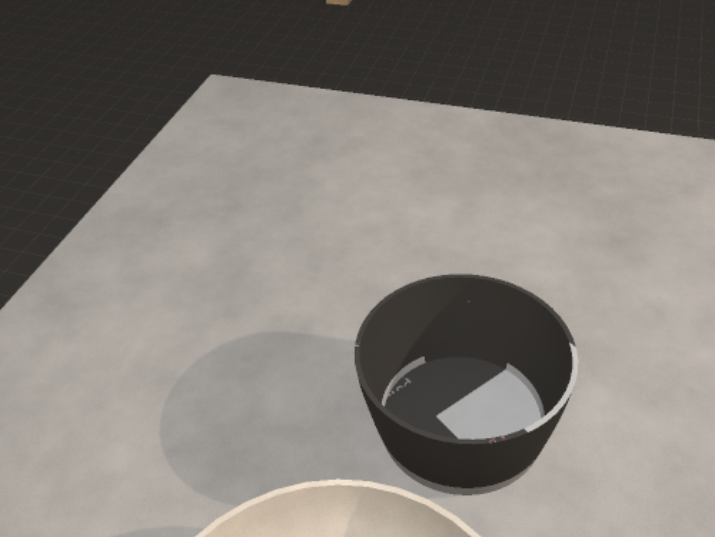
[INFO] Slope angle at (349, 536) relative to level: 50°
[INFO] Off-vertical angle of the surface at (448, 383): 90°
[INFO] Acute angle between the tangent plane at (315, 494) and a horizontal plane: 73°
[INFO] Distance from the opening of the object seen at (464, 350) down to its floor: 2.2 inches
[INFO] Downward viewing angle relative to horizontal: 43°
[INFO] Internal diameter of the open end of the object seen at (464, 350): 4.3 inches
